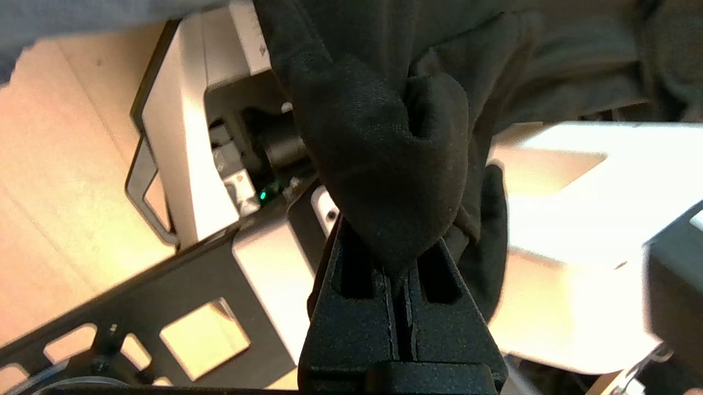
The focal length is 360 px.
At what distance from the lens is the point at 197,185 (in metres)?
0.569

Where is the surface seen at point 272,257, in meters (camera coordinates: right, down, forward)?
(-0.067, 0.046, 0.304)

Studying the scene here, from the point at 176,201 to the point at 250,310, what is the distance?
0.354 meters

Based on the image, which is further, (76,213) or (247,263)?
(76,213)

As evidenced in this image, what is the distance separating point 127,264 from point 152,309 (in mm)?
662

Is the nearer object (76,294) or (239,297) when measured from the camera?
(239,297)

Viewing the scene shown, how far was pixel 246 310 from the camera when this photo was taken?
1.000 feet

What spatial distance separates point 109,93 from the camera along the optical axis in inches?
26.62

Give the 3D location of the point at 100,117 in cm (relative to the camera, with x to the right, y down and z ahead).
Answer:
(-48.4, -16.6, 68.4)

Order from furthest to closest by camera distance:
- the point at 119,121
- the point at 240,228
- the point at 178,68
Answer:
the point at 119,121
the point at 178,68
the point at 240,228

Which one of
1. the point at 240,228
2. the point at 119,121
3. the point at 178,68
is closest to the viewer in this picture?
the point at 240,228

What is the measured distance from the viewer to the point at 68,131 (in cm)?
66.9

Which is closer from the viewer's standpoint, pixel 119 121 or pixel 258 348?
pixel 258 348

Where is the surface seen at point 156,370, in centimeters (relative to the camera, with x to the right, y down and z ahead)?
(-15.3, 13.1, 27.8)

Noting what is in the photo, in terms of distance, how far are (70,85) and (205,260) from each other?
1.947 feet

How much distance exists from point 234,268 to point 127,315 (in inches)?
3.20

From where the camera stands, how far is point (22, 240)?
2.299ft

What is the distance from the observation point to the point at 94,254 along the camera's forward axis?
2.549ft

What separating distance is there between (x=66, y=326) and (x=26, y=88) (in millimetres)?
594

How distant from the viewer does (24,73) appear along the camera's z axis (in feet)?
1.997

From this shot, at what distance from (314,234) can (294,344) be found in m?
0.115

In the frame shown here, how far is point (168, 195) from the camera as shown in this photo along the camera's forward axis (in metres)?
0.582

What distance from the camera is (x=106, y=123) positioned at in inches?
27.30
